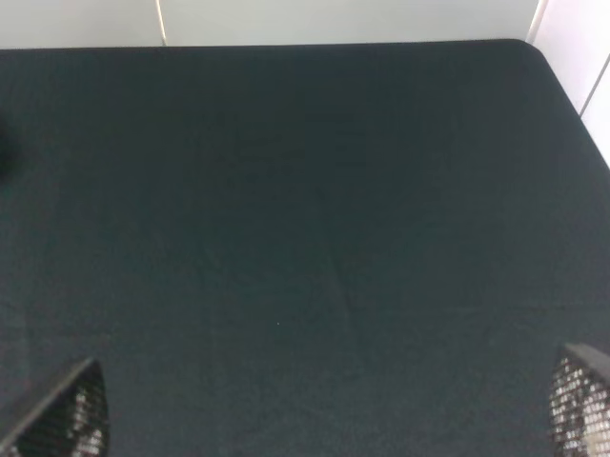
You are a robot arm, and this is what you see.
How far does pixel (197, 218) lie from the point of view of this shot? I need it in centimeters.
47.9 cm, roughly.
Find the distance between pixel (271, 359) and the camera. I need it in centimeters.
It's 40.4 cm away.
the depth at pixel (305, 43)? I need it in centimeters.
63.9 cm, roughly.
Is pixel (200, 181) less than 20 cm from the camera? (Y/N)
N
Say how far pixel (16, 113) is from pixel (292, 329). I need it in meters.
~0.339 m
